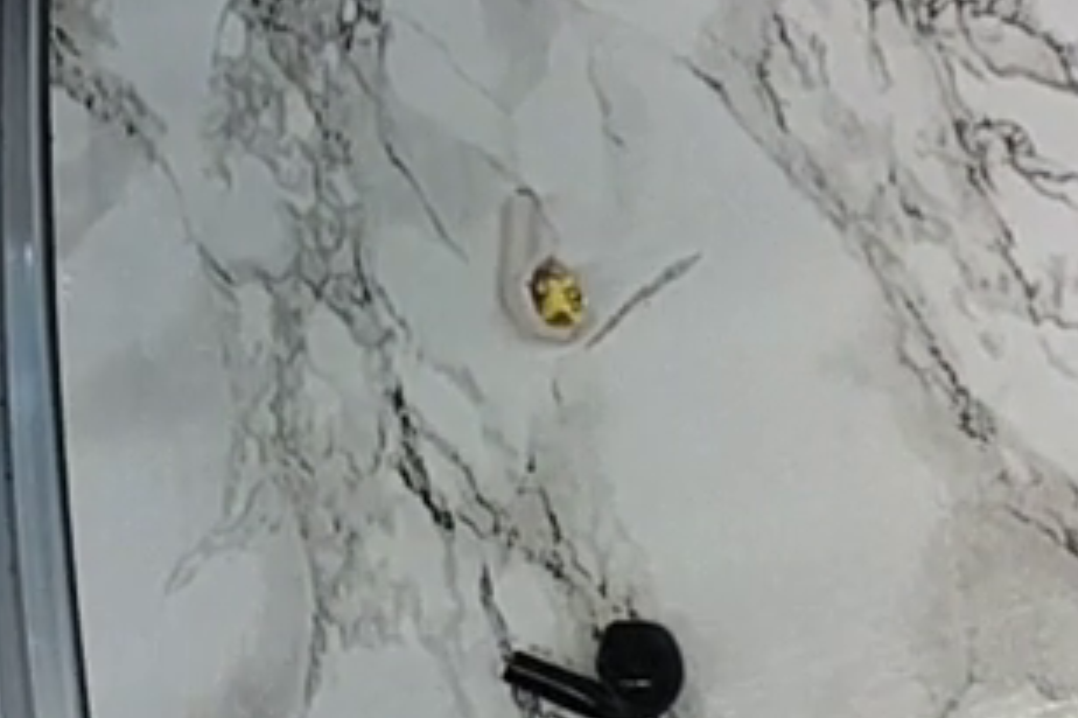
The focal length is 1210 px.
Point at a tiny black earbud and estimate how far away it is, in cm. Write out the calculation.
Position in the image: (631, 691)
Edges: (505, 672), (684, 672)
Size in the image = 684 - 505 = 179 px
Real size ≈ 3.1 cm
Depth = focal length * real size / size in the image = 1210 * 3.1 / 179 = 21.0 cm
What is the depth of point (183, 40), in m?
0.285
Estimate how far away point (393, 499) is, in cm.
22.4
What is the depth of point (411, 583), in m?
0.216
